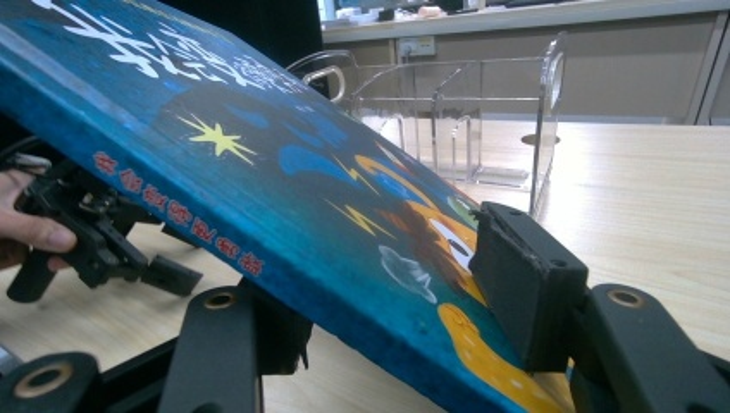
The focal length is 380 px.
(1) how far away is the spot at column 176, row 195 from the camera in this shot
Solution: Approximately 0.061 m.
(2) So how far away from us is the spot at column 369, row 245 in this picture?
Solution: The depth is 0.085 m.
(3) Between the spot at column 355, row 45 and the book at pixel column 259, row 172, how far is it?
Solution: Just about 1.921 m.
(4) Find the distance between the spot at column 355, row 45 and the camera.
Solution: Approximately 1.835 m.
(5) Tell me the distance between the camera and the book at pixel column 259, row 172.
Solution: It's roughly 0.081 m from the lens.
(6) How far is the spot at column 136, row 85 from where the picture was taken?
Solution: Approximately 0.081 m.
